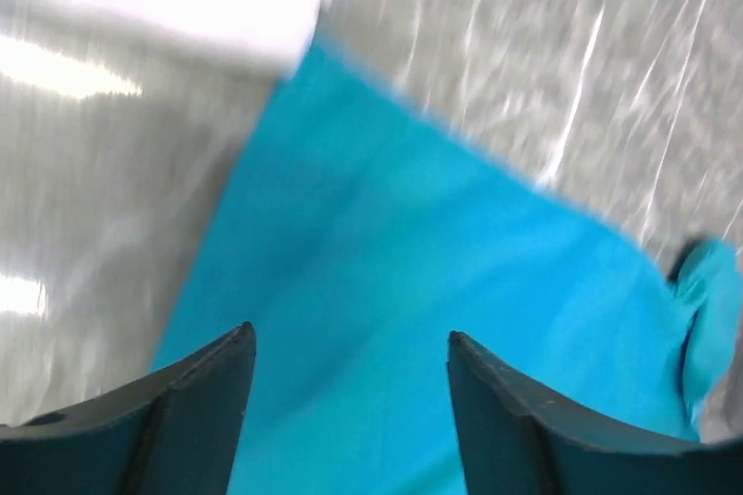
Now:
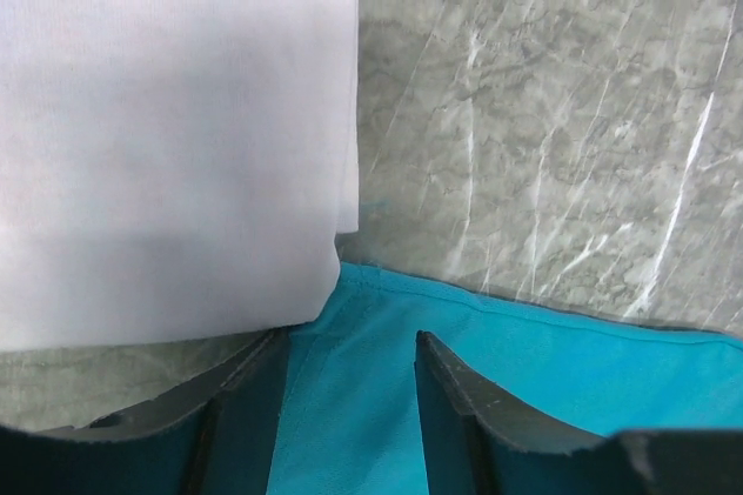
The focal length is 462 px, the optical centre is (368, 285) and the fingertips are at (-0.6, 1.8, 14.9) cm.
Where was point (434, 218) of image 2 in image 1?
[390, 30]
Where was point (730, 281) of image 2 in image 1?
[623, 183]
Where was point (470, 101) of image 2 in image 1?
out of view
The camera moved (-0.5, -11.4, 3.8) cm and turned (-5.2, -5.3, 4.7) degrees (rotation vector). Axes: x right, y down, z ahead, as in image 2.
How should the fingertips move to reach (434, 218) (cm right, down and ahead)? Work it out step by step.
Match in image 1: (390, 30)
Lens distortion: small
Without the rotation = (390, 30) rotated by (5.2, 5.3, -4.7) degrees = (411, -33)
Disparity in y = -33 - 218 = -251 px
Pixels from centre = -33 - 285 = -318 px
Depth = (focal length * move down - pixels from centre * move ahead) / disparity = (462 * (-11.4) - (-318) * 3.8) / (-251) = (-5266.8 - (-1208.4)) / (-251) = -4058.4 / (-251) = 16.2 cm
Right of the camera = (x - centre x) * depth / focal length = (434 - 368) * 16.2 / 462 = 2.3 cm
Down from the camera = (y - centre y) * depth / focal length = (218 - 285) * 16.2 / 462 = -2.3 cm
Offset = (right, down, depth) - fingertips = (2.3, -2.3, 16.2) - (-0.6, 1.8, 14.9) = (2.9, -4.1, 1.3) cm
Would the fingertips close on that exact spot? no
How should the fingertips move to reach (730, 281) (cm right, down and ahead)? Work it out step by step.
Match in image 1: (623, 183)
Lens distortion: small
Without the rotation = (623, 183) rotated by (5.2, 5.3, -4.7) degrees = (678, 106)
Disparity in y = 106 - 281 = -175 px
Pixels from centre = 106 - 285 = -179 px
Depth = (focal length * move down - pixels from centre * move ahead) / disparity = (462 * (-11.4) - (-179) * 3.8) / (-175) = (-5266.8 - (-680.2)) / (-175) = -4586.6 / (-175) = 26.2 cm
Right of the camera: about 20.9 cm
Down from the camera: about -0.2 cm
Offset = (right, down, depth) - fingertips = (20.9, -0.2, 26.2) - (-0.6, 1.8, 14.9) = (21.5, -2.0, 11.3) cm
Would the fingertips close on that exact spot? no
